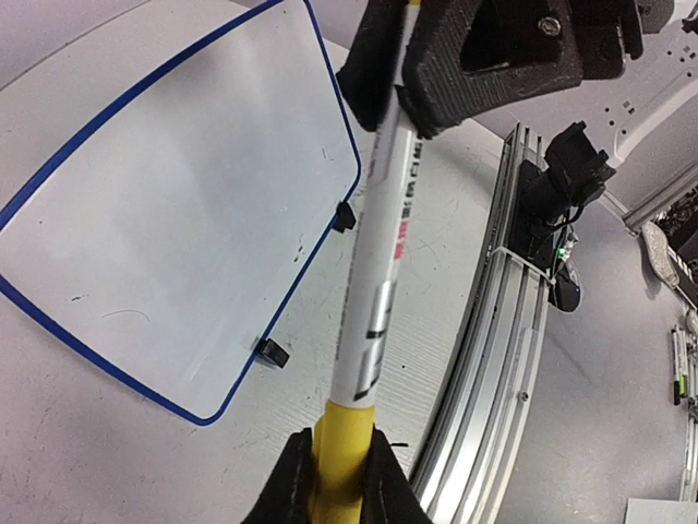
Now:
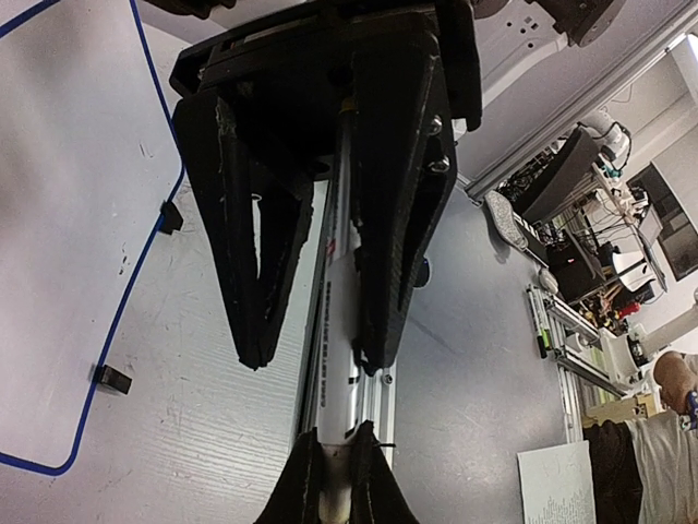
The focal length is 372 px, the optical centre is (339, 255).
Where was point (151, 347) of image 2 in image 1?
[311, 331]
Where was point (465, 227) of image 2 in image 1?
[619, 257]
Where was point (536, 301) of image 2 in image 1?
[679, 344]
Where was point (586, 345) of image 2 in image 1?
out of view
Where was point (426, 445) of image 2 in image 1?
[545, 469]
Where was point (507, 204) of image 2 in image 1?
[663, 237]
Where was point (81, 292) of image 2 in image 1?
[259, 271]
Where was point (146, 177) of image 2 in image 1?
[326, 178]
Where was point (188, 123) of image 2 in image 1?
moved
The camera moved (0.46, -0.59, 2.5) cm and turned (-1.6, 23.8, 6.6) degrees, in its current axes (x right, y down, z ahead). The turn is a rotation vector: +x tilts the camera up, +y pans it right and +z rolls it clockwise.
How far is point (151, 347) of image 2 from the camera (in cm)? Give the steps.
In image 1: (311, 331)
Lens distortion: too large to triangulate
Depth: about 27.4 cm
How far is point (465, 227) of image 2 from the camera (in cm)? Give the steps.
In image 1: (619, 257)
Lens distortion: too large to triangulate
Depth: about 65.9 cm
